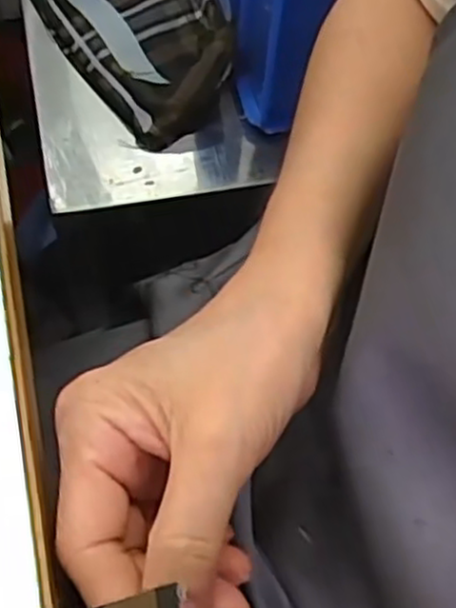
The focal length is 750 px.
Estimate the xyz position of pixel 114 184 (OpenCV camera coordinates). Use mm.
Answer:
(-87, -92, 571)

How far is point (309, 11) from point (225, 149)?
135 millimetres

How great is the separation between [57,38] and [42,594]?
0.544m

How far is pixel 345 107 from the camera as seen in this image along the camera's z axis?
29.5 centimetres

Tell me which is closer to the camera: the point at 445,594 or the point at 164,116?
the point at 445,594

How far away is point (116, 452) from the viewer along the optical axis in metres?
0.214

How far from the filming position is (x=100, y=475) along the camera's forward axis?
211mm

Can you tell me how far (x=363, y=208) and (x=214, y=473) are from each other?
11.8 cm

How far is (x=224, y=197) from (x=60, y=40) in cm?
21.1

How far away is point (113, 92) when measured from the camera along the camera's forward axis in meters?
0.600

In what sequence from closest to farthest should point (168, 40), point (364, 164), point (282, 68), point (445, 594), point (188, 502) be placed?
point (188, 502) → point (445, 594) → point (364, 164) → point (282, 68) → point (168, 40)

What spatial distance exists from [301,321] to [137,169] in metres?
0.379

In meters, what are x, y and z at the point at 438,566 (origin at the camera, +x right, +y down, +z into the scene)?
(0.061, 0.076, 0.223)

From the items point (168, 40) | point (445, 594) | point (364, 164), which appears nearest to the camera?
point (445, 594)

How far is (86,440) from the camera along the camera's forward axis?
213 millimetres

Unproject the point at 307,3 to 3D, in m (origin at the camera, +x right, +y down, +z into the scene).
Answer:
(0.055, -0.207, 0.495)

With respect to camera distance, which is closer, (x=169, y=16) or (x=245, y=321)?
(x=245, y=321)

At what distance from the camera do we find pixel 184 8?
2.058ft

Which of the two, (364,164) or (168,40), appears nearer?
(364,164)

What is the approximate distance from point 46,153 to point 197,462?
17.05 inches

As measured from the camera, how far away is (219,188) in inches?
22.76

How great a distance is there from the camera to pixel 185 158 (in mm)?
585

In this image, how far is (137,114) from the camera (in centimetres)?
58.7
